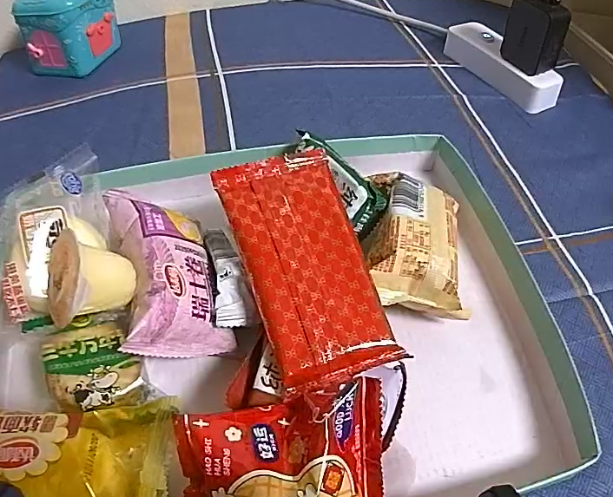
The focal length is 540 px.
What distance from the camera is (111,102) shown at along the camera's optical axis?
0.427m

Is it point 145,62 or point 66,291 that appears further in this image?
point 145,62

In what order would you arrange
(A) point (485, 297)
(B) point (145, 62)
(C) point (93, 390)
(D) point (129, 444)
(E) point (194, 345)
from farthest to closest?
(B) point (145, 62), (A) point (485, 297), (E) point (194, 345), (C) point (93, 390), (D) point (129, 444)

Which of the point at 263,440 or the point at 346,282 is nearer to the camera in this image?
the point at 263,440

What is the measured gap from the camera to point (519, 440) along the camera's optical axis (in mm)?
246

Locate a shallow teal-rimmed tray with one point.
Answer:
(531, 274)

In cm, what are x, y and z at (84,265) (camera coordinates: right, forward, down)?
(-10.2, 23.3, 0.6)

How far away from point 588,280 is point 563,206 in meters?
0.068

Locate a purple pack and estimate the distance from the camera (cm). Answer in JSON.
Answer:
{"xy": [180, 274], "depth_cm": 25.2}

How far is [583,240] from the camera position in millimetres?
345

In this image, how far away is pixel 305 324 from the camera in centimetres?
23.6

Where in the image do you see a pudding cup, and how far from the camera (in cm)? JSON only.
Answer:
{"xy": [88, 274], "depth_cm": 23.6}

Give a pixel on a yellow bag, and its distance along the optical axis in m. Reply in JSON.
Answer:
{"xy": [54, 478], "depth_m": 0.161}

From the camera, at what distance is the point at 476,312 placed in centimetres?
29.6

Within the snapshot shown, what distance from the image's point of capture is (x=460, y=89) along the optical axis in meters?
0.461

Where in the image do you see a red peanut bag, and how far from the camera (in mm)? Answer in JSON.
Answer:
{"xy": [280, 474], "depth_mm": 191}

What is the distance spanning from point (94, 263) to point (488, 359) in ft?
0.691

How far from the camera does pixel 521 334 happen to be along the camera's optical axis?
0.282m

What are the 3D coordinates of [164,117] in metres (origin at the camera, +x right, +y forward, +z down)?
(-0.111, 0.411, -0.108)

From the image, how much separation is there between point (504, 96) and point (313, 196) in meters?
0.290

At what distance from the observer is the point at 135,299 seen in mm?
251

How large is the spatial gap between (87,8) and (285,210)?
0.318 meters

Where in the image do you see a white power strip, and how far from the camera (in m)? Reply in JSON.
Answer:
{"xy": [501, 66], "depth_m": 0.452}
